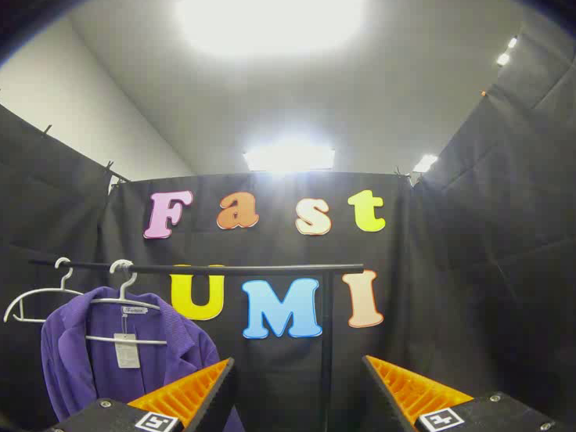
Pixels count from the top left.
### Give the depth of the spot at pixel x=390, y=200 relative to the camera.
The estimated depth of the spot at pixel x=390, y=200 from the camera is 1.32 m.

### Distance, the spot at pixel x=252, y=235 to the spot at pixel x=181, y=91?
The spot at pixel x=181, y=91 lies at a distance from the spot at pixel x=252, y=235 of about 2.00 m.

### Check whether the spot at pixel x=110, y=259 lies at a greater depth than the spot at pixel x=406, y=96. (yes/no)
no

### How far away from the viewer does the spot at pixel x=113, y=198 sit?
The spot at pixel x=113, y=198 has a depth from the camera of 1.28 m.

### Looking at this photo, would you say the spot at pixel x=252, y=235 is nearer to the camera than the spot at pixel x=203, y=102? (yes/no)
yes

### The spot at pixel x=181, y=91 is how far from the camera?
In camera coordinates, the spot at pixel x=181, y=91 has a depth of 2.09 m.

